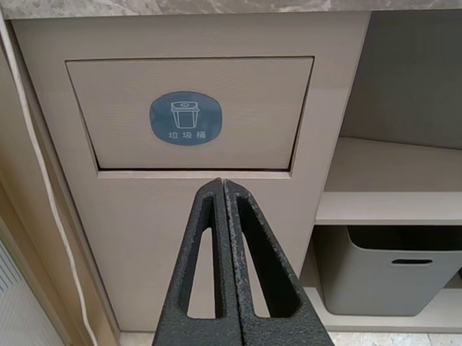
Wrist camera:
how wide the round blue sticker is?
98 millimeters

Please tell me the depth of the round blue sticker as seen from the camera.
571 millimeters

